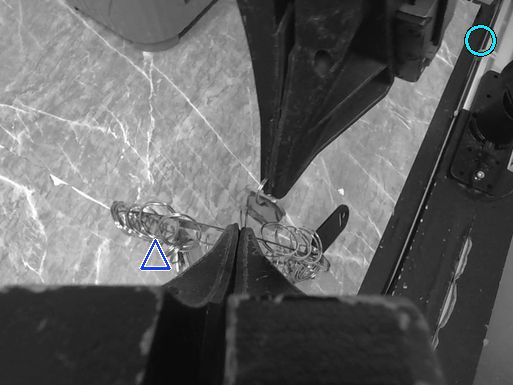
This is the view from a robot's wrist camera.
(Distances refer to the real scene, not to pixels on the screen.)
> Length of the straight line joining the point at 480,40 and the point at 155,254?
I'd say 24.0 inches.
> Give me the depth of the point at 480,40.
About 20.7 inches from the camera.
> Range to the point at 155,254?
I'd estimate 15.8 inches.
